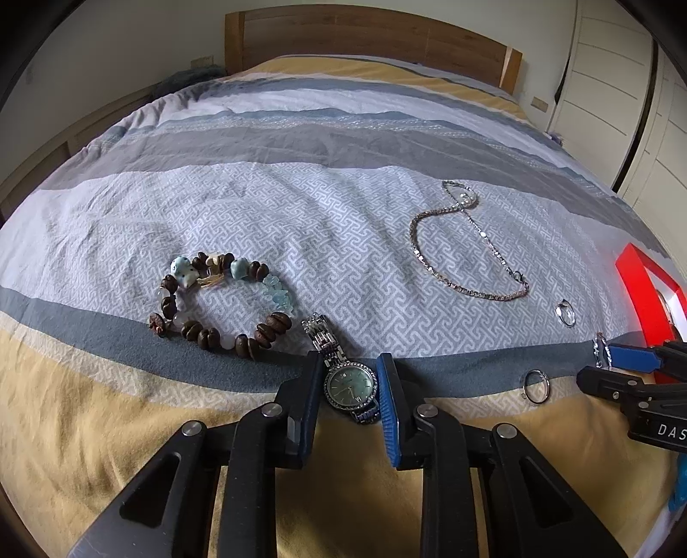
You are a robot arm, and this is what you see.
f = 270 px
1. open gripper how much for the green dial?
1.9 cm
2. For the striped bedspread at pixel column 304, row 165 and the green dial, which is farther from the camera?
The striped bedspread
